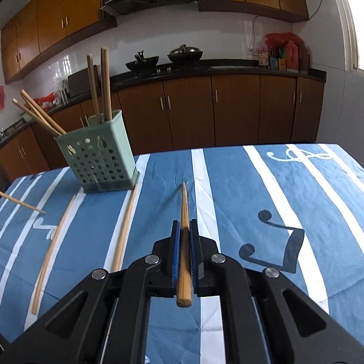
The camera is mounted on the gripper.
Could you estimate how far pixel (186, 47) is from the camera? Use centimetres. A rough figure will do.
117
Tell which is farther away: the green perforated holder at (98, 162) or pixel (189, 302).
green perforated holder at (98, 162)
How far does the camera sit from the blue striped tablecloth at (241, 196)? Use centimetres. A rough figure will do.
28
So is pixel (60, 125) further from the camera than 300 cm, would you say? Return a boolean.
False
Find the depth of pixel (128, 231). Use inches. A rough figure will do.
10
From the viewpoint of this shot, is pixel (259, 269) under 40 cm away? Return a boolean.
True
